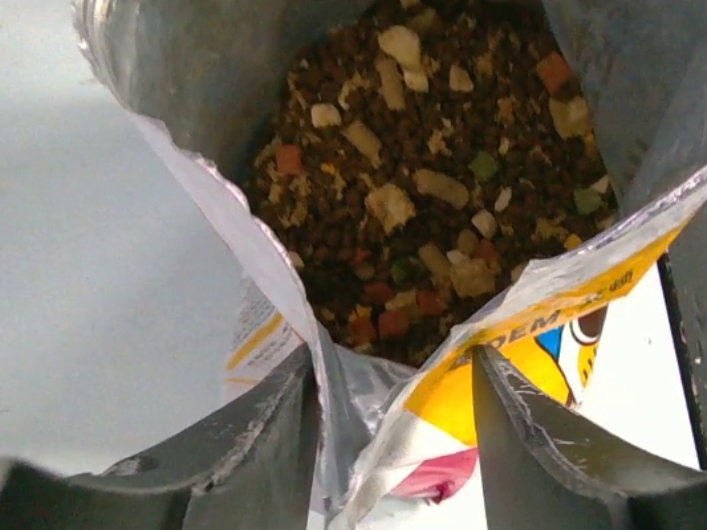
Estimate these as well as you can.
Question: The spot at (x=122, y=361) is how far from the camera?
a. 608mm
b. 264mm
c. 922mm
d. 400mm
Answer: d.

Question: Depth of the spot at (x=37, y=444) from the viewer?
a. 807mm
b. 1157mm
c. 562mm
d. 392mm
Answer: d.

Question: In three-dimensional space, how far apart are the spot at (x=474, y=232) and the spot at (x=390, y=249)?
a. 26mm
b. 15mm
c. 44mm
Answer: c.

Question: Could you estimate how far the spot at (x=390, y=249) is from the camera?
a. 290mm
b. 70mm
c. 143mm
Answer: a.

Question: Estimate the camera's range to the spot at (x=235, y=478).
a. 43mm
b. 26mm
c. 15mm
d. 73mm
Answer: d.

